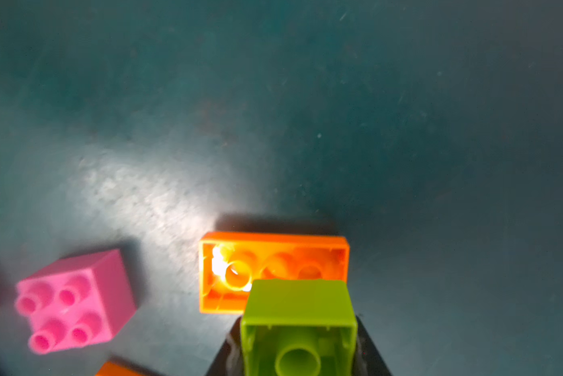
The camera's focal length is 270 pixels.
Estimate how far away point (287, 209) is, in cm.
13.1
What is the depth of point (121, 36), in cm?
11.8
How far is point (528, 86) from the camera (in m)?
0.12
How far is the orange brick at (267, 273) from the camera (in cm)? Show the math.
True span ~ 6.3 cm
Opposite edges: (200, 272), (347, 275)
Span in pixels = sqrt((347 - 200)**2 + (275 - 272)**2) = 147 px
Depth = focal length * true span / span in pixels = 270 * 6.3 / 147 = 11.6 cm
